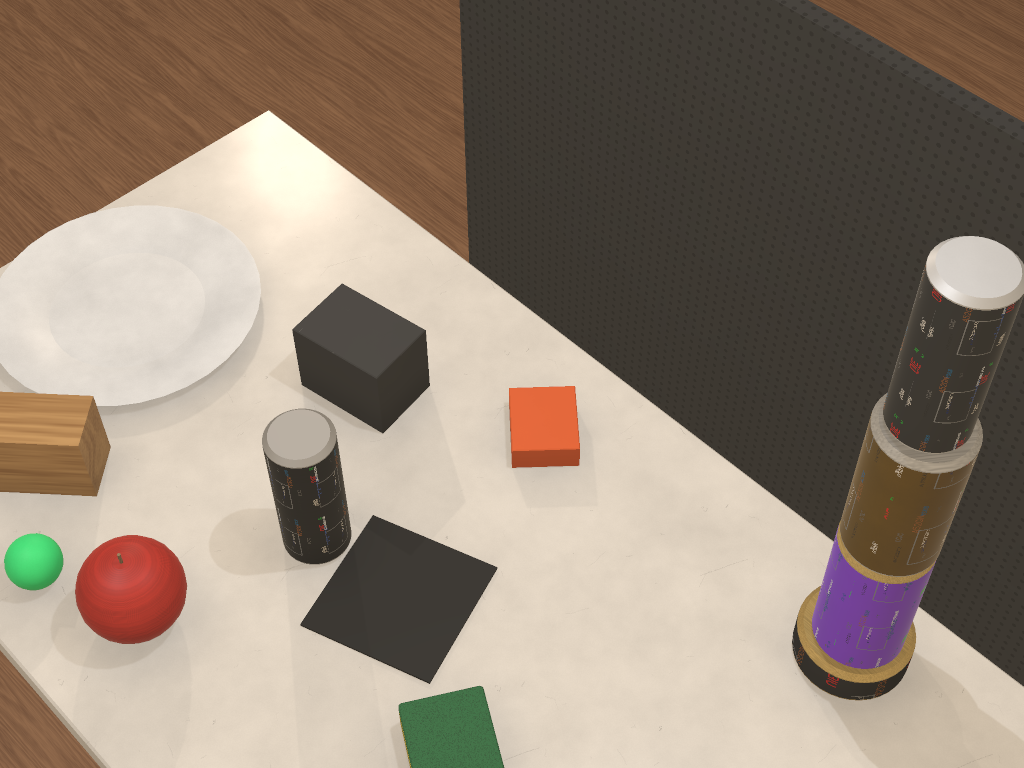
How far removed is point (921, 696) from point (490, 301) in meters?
0.497

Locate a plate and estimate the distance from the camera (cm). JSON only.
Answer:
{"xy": [126, 304], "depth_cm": 134.8}

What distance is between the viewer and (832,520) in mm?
1674

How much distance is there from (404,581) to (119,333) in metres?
0.358

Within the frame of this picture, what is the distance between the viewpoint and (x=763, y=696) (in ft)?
3.645

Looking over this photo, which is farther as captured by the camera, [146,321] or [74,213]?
[74,213]

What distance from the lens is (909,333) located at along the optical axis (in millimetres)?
851

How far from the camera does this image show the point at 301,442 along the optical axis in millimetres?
1090

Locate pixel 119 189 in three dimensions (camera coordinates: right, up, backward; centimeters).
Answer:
(-64.0, 31.7, -251.0)

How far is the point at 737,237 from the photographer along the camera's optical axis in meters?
1.519

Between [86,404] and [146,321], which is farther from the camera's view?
[146,321]

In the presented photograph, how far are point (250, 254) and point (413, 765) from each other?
521 mm

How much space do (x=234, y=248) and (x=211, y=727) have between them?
18.20 inches

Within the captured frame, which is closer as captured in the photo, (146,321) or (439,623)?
(439,623)

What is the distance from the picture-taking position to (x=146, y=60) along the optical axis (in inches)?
106.92

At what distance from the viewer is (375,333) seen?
1235mm

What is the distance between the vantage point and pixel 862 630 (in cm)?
104.2

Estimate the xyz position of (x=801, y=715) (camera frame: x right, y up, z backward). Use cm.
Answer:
(20.7, -23.7, -110.1)

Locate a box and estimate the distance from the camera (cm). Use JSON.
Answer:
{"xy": [362, 357], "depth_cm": 121.9}
